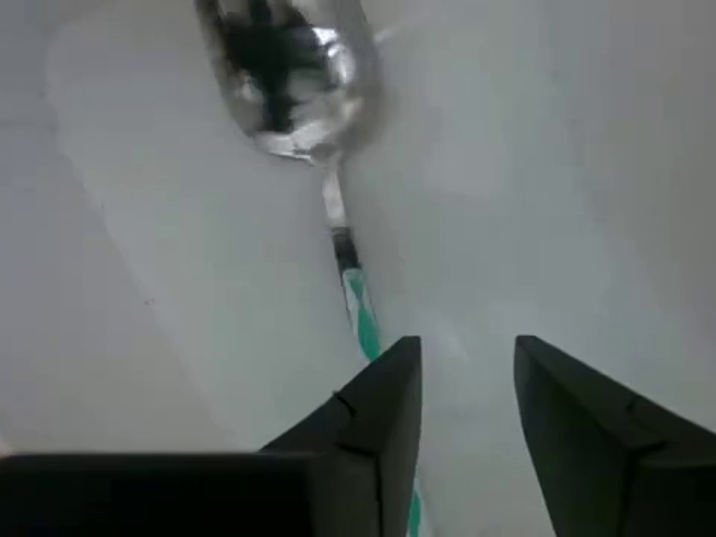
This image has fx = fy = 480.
Q: sideways move needed to align with the teal-handled spoon near [287, 67]? I need it in cm. Just the number. Use signs: + is right.
A: -4.1
Q: Vertically, in the tool's frame, how far is it from the tool tip's line to the teal-handled spoon near [287, 67]? I need it in cm. Just the number. Use signs: + is up.
A: +6.1
Q: Along the tool's pointing axis, how far past the tip is the teal-handled spoon near [287, 67]? I need it in cm. Just the number.
A: 2.3
